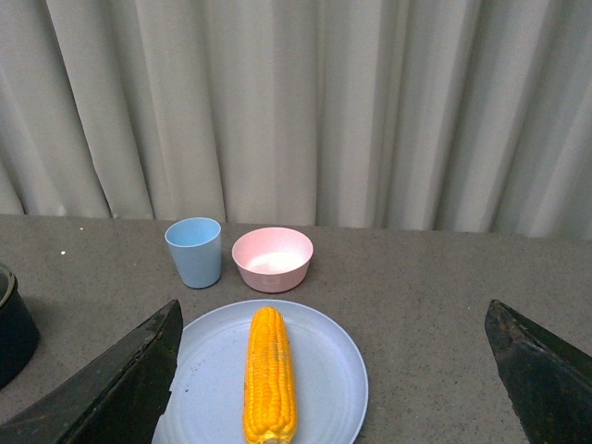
If I tell someone to run a cable straight from the camera to one object, which needs less cable, the cup at (198, 265) or the corn at (270, 415)?
=> the corn
With y measured downward from the top of the image, whose center has the higher y number, the cup at (198, 265) or the corn at (270, 415)?
=> the corn
Would the corn at (270, 415) lead if the cup at (198, 265) and the corn at (270, 415) got reeled in toward the camera together?
=> yes
If detections are sorted by top-left-origin y in descending order, which comes first, the corn at (270, 415) or the cup at (198, 265)?
=> the corn
